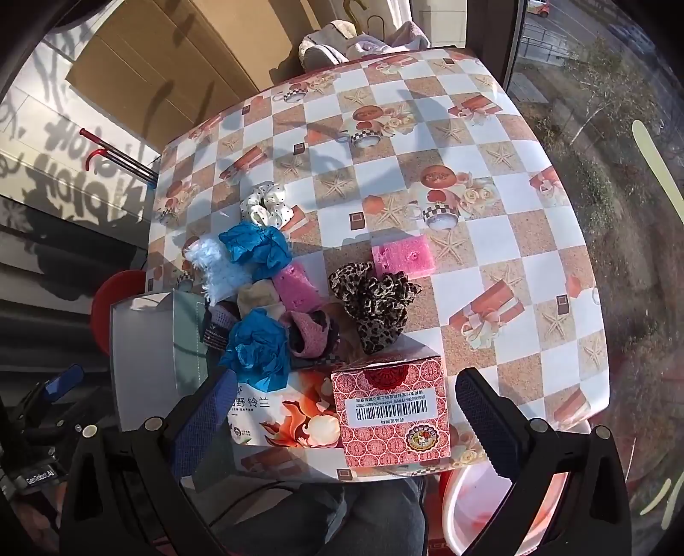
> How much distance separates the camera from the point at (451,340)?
It's about 0.300 metres away.
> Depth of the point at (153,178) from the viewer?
0.720 metres or so.
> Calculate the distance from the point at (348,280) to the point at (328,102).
Roughly 0.354 metres in a straight line.
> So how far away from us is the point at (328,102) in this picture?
Somewhere near 0.396 metres.
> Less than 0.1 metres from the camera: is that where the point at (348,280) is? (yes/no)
no
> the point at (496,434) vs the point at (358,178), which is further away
The point at (358,178) sits farther back.
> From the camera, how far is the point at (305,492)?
The point at (305,492) sits about 0.489 metres away.
